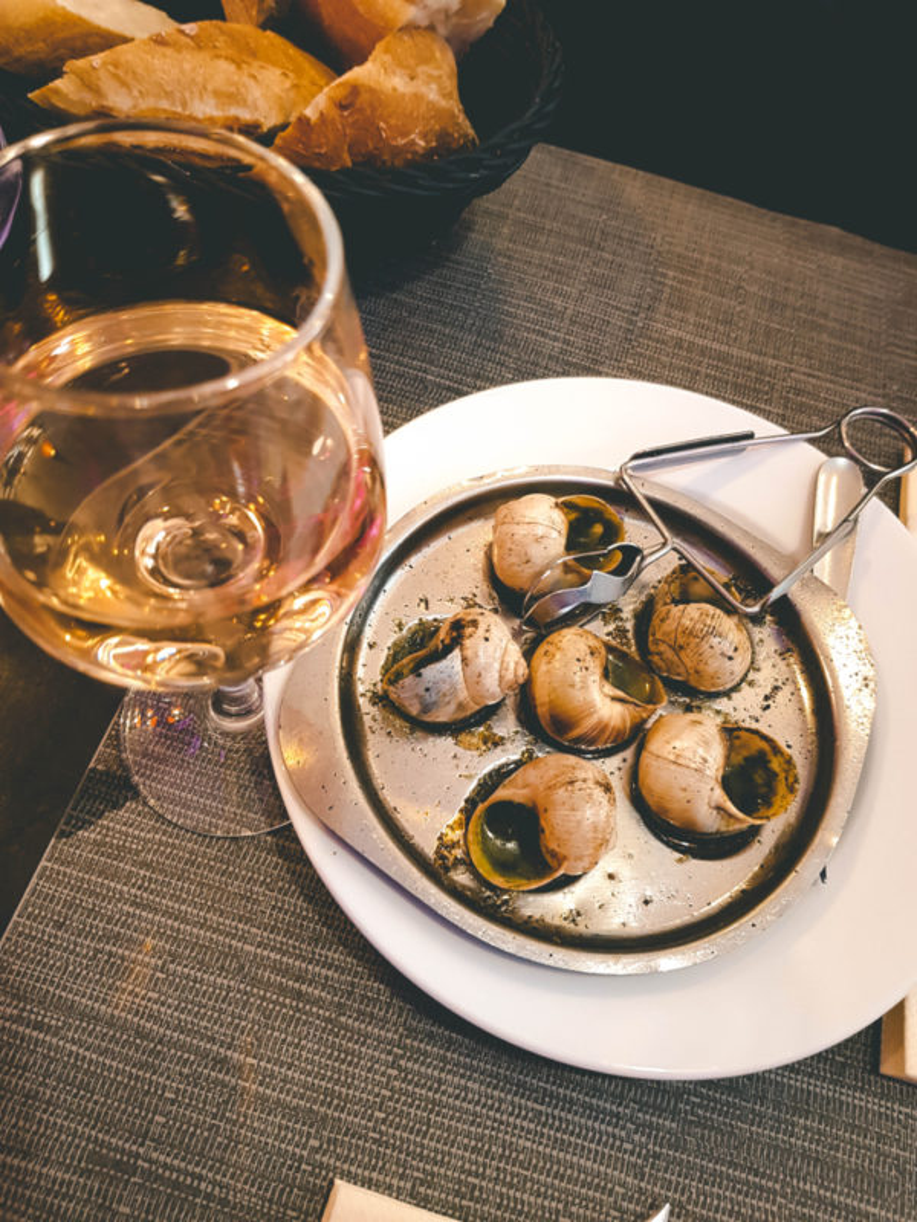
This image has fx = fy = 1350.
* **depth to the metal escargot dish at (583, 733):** 355 millimeters
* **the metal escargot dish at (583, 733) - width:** 151 millimeters
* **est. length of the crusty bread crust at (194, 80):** 91 millimeters
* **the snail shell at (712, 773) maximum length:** 41 millimeters
